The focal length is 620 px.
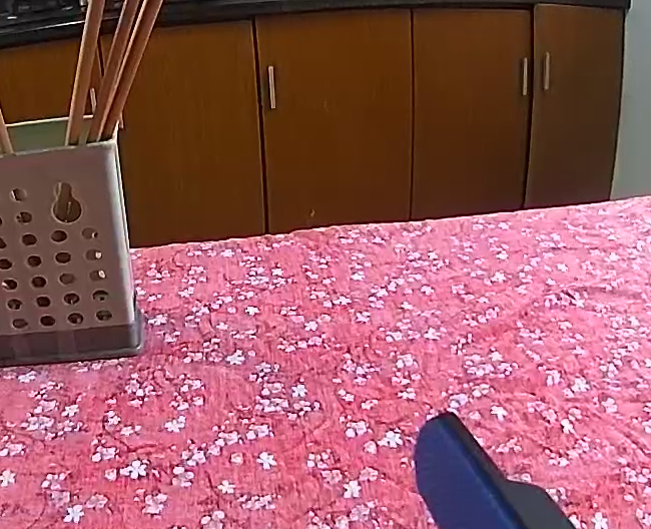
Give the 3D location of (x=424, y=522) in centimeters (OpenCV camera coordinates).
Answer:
(5.1, 11.6, 26.6)

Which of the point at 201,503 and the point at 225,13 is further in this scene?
the point at 225,13

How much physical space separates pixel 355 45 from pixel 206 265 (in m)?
1.172

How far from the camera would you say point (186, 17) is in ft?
4.488

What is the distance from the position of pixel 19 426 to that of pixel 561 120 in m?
1.785

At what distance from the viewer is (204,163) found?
5.069ft

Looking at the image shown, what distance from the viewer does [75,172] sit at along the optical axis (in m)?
0.312

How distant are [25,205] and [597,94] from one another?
1840mm

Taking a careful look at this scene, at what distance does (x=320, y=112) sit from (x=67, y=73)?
2.120 feet

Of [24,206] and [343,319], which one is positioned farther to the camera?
[343,319]

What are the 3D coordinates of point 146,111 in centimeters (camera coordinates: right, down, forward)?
(-43.1, -37.9, 144.4)

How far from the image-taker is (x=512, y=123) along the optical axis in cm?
172.3

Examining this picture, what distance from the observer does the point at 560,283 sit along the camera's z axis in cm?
47.3

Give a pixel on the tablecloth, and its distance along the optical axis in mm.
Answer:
(362, 396), 350 mm

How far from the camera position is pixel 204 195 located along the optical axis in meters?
1.584

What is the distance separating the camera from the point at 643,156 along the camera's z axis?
1.742 m

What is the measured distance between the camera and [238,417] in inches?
13.00

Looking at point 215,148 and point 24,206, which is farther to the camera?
point 215,148
